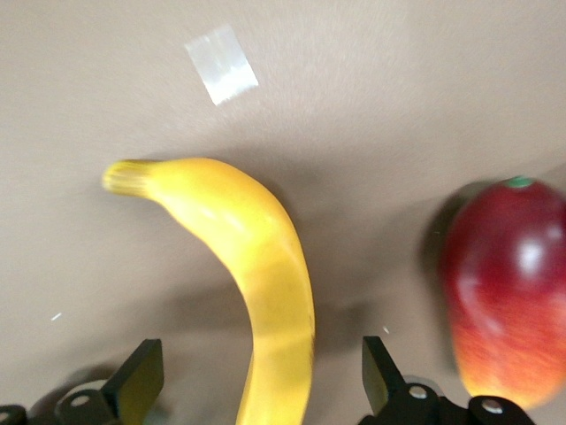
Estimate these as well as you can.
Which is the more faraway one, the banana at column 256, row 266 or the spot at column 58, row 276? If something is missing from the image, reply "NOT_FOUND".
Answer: The spot at column 58, row 276
